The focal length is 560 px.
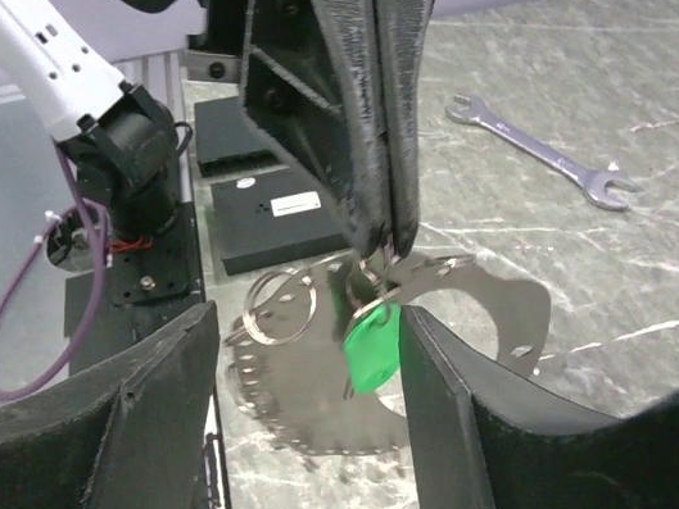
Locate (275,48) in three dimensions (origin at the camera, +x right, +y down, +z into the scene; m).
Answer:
(-0.020, -0.064, 0.170)

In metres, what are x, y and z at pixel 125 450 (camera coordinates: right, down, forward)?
(-0.032, 0.029, 0.082)

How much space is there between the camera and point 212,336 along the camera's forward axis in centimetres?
14.3

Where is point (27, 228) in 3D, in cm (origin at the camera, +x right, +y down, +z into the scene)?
(-32.1, -2.7, 56.5)

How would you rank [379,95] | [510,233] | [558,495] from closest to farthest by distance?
[558,495] → [379,95] → [510,233]

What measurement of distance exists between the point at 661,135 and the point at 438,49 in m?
0.284

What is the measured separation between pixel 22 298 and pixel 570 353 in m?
0.491

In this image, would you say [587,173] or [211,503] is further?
[587,173]

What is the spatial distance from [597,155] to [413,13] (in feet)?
1.697

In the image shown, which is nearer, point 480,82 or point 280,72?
point 280,72

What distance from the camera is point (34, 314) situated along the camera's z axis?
0.503 metres

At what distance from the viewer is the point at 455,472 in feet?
0.279

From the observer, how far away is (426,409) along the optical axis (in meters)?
0.106

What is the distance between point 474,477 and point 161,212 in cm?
49.1

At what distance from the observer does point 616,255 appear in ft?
1.688

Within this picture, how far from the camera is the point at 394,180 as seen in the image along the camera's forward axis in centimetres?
13.7

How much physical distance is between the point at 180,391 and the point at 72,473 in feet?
0.152

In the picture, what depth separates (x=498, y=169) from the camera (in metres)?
0.585

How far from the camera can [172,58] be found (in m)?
0.737

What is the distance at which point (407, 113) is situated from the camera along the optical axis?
13.9 centimetres

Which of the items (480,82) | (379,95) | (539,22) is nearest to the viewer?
(379,95)

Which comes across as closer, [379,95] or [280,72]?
[379,95]

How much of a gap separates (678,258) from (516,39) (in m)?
0.363
